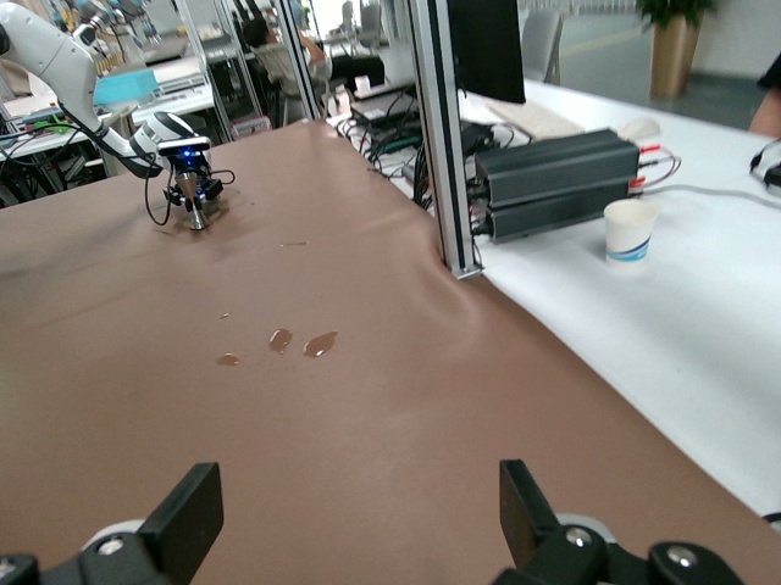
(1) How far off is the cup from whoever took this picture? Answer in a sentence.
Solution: The cup is at a depth of 641 mm.
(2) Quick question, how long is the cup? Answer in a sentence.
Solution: The span of the cup along its longest direction is 97 mm.
